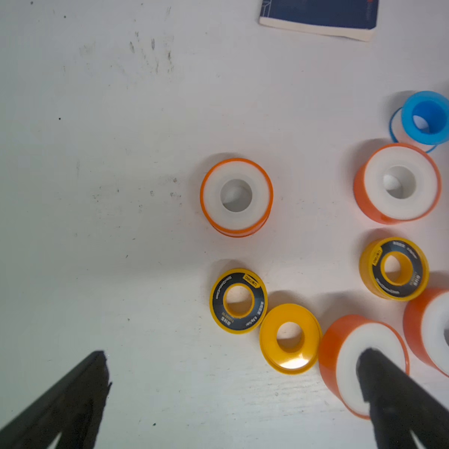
If the robot picked up the blue roll at pixel 431,112, it would carry it to the yellow roll at pixel 269,338 by moving it to the left in the frame.
Along the image's vertical axis, the blue roll at pixel 431,112 is displaced from the yellow roll at pixel 269,338 in this direction: up.
